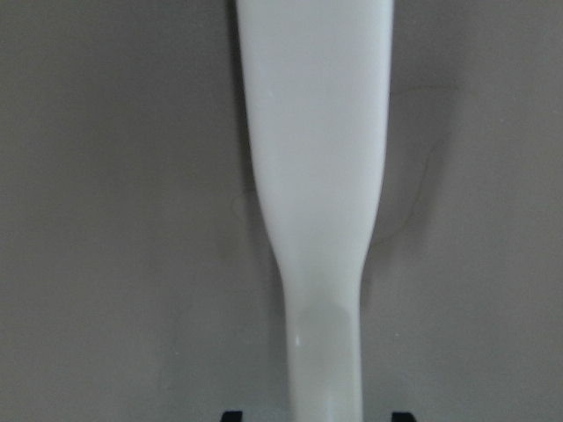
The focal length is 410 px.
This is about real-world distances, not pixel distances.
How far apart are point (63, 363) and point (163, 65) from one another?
15.4 cm

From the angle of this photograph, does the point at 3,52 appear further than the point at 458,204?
No

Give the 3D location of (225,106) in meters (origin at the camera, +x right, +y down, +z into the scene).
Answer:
(-0.022, -0.041, 0.160)

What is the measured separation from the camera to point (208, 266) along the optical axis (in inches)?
7.28

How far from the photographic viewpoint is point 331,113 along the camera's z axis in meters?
0.15

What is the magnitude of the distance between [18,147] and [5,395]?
0.440 feet

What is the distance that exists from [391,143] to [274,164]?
0.05 meters

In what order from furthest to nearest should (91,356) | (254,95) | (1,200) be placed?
(91,356) → (1,200) → (254,95)

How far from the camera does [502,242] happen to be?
18.5 centimetres

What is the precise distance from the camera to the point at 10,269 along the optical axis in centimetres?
18.3

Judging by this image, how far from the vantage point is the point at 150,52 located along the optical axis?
0.501 feet

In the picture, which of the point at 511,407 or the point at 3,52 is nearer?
the point at 3,52

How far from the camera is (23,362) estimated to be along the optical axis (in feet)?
0.66

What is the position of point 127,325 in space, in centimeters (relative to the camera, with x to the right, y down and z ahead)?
(-7.4, 5.6, 19.5)

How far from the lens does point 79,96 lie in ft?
0.52

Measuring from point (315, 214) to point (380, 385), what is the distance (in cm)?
11.3

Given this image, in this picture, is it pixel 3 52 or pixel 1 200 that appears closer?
pixel 3 52

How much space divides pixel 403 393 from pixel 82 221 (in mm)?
181

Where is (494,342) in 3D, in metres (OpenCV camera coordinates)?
(0.107, 0.067, 0.204)

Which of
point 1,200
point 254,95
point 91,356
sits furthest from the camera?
point 91,356

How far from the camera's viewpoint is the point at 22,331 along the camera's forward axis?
0.639ft

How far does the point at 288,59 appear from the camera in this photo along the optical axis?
142 mm
